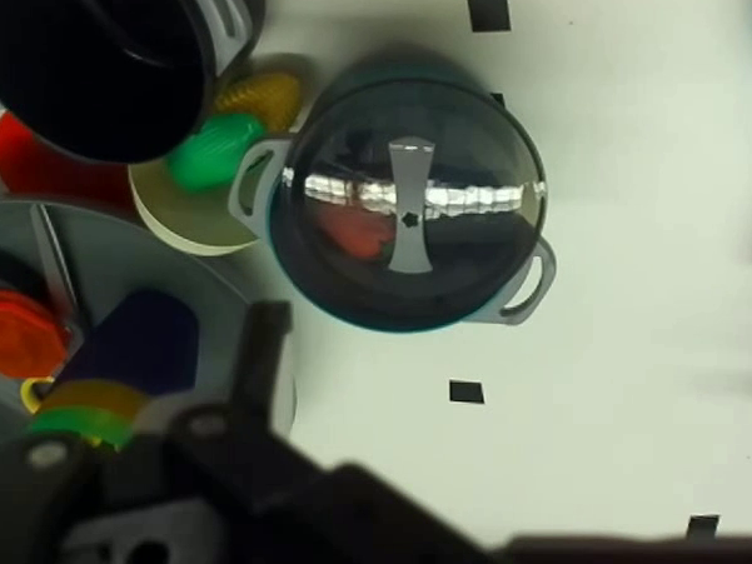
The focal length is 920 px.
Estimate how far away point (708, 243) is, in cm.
48.6
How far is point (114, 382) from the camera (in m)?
0.48
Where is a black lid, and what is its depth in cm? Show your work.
Position in the image: (353, 263)
Opposite edges: (302, 127), (519, 278)
Span in the image = √((519 - 302)² + (278 - 127)²) = 264 px
True span ≈ 11.6 cm
Distance from the camera = focal length × true span / span in the image = 920 × 11.6 / 264 = 40.4 cm
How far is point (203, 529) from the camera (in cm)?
11.0
